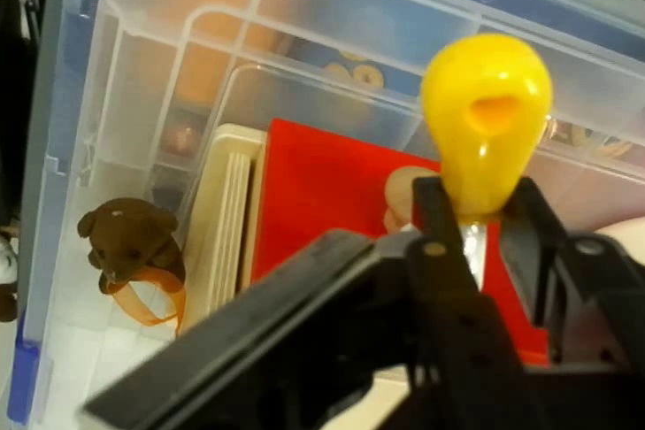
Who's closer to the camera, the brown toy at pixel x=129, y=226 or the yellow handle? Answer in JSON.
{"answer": "yellow handle"}
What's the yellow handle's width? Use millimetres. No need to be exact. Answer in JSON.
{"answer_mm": 27}
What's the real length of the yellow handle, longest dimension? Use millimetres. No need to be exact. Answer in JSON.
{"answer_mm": 39}
